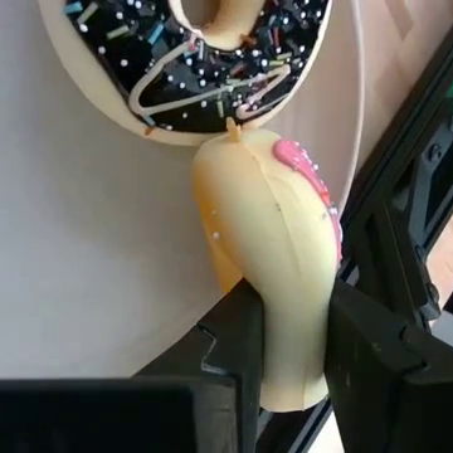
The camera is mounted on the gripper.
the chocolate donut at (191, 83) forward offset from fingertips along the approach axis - 2.1 cm.
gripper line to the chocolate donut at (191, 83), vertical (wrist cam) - 5.3 cm up.
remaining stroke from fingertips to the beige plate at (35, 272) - 1.6 cm.
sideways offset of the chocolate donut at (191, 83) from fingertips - 2.9 cm to the left.
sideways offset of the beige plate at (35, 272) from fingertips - 7.9 cm to the left.
